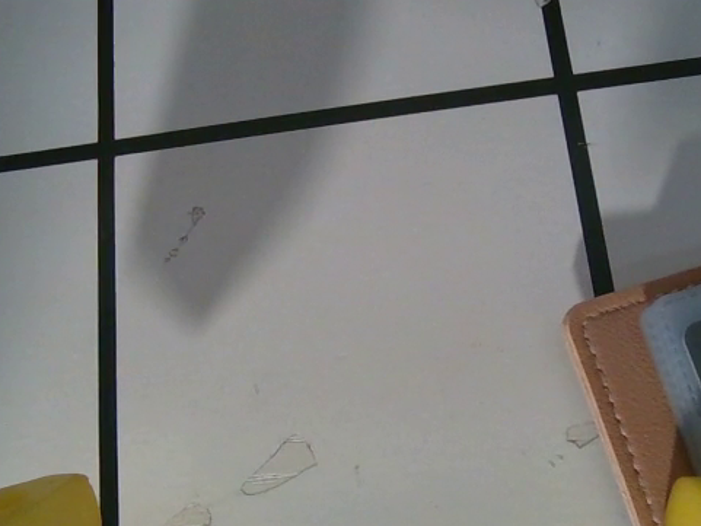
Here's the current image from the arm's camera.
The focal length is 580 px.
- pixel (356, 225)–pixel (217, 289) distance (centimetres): 3.1
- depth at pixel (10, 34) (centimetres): 14.1
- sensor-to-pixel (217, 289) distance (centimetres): 11.9
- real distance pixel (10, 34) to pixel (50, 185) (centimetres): 4.1
